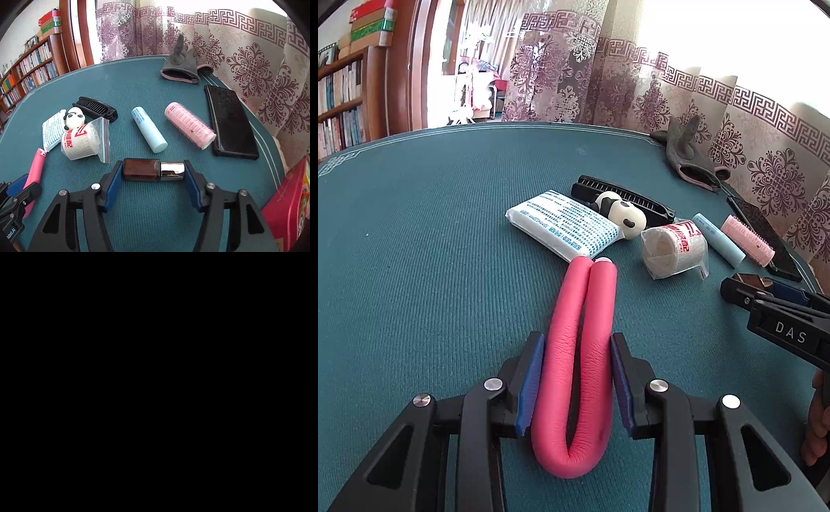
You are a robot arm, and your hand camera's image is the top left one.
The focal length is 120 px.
What's the depth of the light blue tube at pixel x=149, y=130 in this frame? Reply in plain English. Judging by eye, the light blue tube at pixel x=149, y=130 is 13.5 cm from the camera.
What depth does the camera see the bag at pixel x=83, y=142 at? Reply in plain English. The scene depth at the bag at pixel x=83, y=142 is 10.8 cm.
Can you tell if the black phone at pixel x=230, y=120 is more than 20 cm away from the camera? No
Who's closer to the camera, the gold cap at pixel x=172, y=171 or pixel x=87, y=55? Reply in plain English. Of the gold cap at pixel x=172, y=171 and pixel x=87, y=55, the one in front from the camera's view is the gold cap at pixel x=172, y=171.
How far into the scene is pixel x=61, y=149, counting from the camera? Reply in plain English. The distance from the camera to pixel x=61, y=149 is 10.3 cm.
Out of pixel x=167, y=71 and pixel x=166, y=105, which is closer in? Reply in plain English. Looking at pixel x=167, y=71 and pixel x=166, y=105, the camera sits closer to pixel x=166, y=105.
What is the distance between the camera and pixel x=226, y=44? Reply in plain English. The z-distance from the camera to pixel x=226, y=44 is 18.9 cm.
